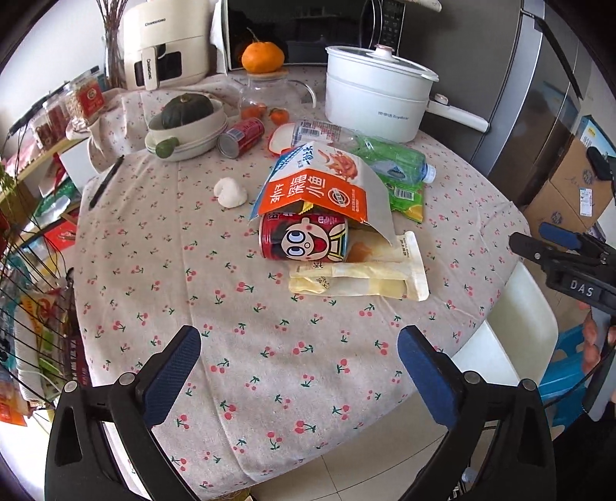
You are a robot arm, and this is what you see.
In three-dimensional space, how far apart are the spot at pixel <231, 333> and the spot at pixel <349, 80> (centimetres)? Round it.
45cm
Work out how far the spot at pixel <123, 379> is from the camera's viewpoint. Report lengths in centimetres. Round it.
6cm
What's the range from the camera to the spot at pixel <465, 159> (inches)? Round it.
21in
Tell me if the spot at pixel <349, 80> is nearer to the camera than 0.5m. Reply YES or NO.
YES
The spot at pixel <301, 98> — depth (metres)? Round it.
0.42m
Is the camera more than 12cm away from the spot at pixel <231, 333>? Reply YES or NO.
YES
